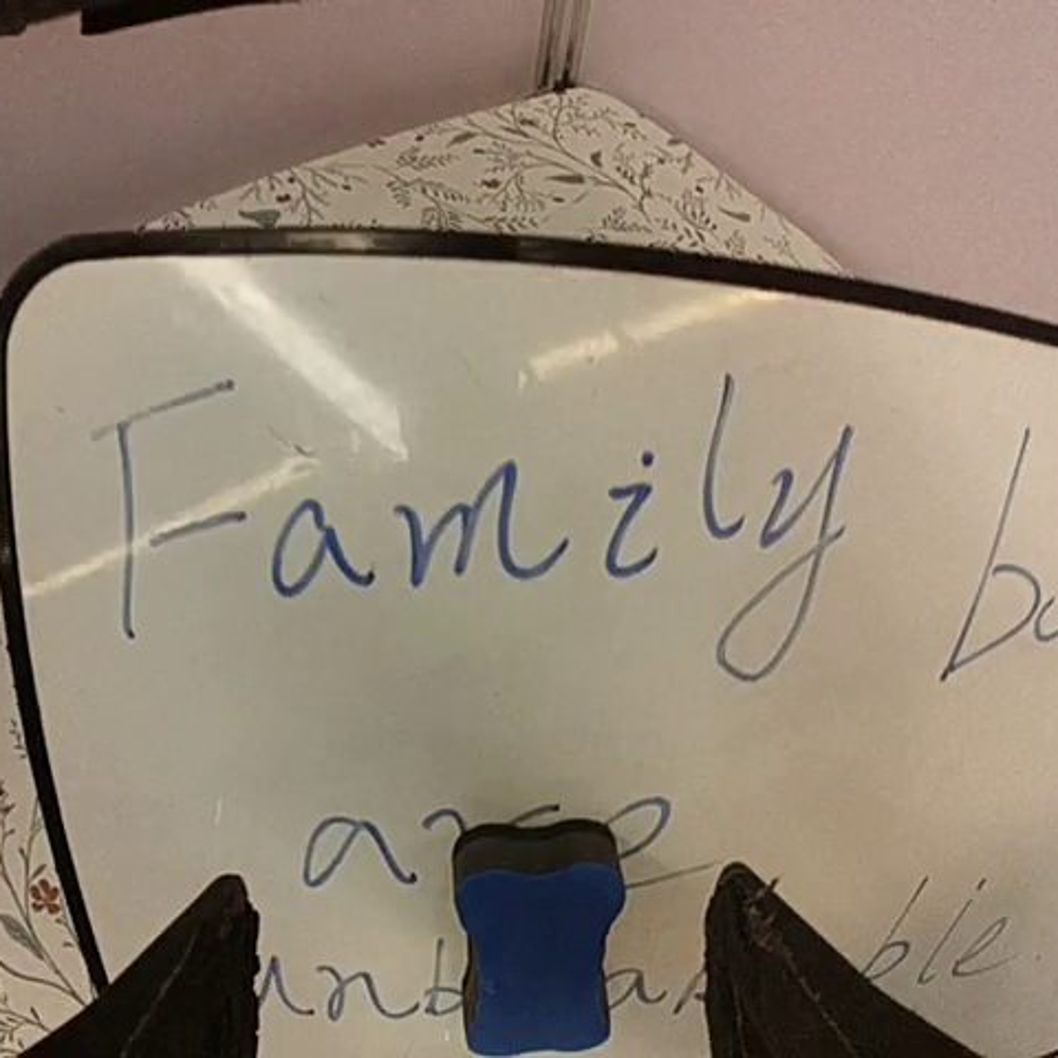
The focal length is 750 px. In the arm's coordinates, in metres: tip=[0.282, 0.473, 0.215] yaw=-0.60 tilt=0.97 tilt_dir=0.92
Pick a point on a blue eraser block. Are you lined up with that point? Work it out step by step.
Blue eraser block: pixel (538, 891)
Going straight down, the gripper lands at: (459, 916)
Error right in the picture ≈ 0.017 m
Error up in the picture ≈ 0.005 m
Picture right, in the arm's axes = (cos(yaw), sin(yaw)) = (cos(-0.60), sin(-0.60)) = (0.825, -0.565)
Picture up, in the arm's axes = (-sin(yaw), cos(yaw)) = (0.565, 0.825)
Move = error right * picture right + error up * picture up = 0.017 * (0.825, -0.565) + 0.005 * (0.565, 0.825) = (0.017, -0.005) m
Target = tip + move = (0.282, 0.473) + (0.017, -0.005) = (0.299, 0.468) m
Distance to move = sqrt(0.017^2 + (-0.005)^2) = 0.018 m
Lined up (within 0.02 m)? 0.018 < 0.02, so yes
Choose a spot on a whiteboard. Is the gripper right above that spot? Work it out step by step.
Whiteboard: pixel (411, 538)
Going straight down, the gripper lands at: (459, 916)
Error right in the picture ≈ -0.011 m
Error up in the picture ≈ 0.073 m
Picture right, in the arm's axes = (cos(yaw), sin(yaw)) = (cos(-0.60), sin(-0.60)) = (0.825, -0.565)
Picture up, in the arm's axes = (-sin(yaw), cos(yaw)) = (0.565, 0.825)
Move = error right * picture right + error up * picture up = -0.011 * (0.825, -0.565) + 0.073 * (0.565, 0.825) = (0.032, 0.066) m
Target = tip + move = (0.282, 0.473) + (0.032, 0.066) = (0.314, 0.539) m
Distance to move = sqrt(0.032^2 + 0.066^2) = 0.073 m
Lined up (within 0.02 m)? 0.073 >= 0.02, so no
